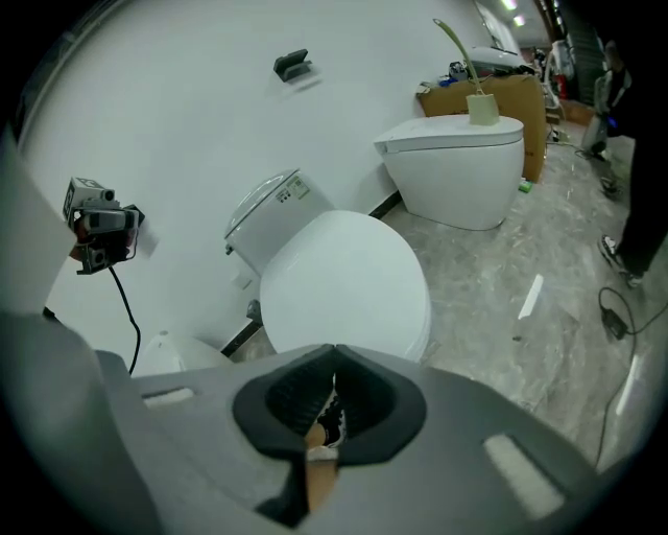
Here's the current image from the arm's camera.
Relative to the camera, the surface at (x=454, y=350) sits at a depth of 43 centimetres.
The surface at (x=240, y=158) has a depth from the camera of 61 centimetres.
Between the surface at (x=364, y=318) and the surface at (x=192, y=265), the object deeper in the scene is the surface at (x=192, y=265).
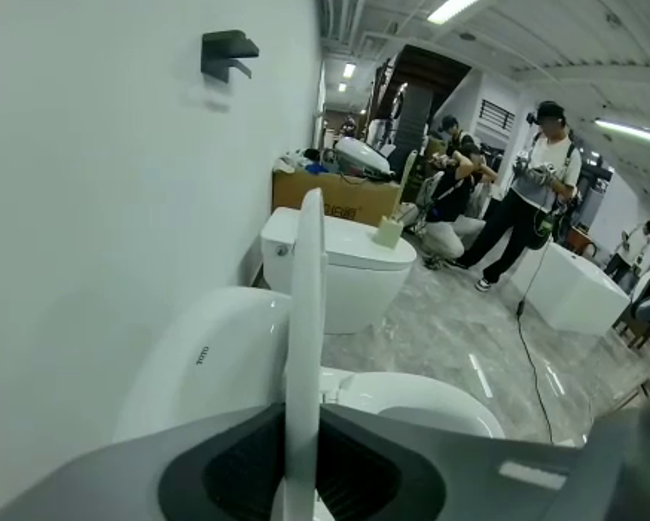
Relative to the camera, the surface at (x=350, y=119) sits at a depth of 493 centimetres.
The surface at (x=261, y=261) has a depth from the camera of 137 centimetres.
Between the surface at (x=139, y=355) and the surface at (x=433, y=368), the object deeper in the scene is the surface at (x=433, y=368).
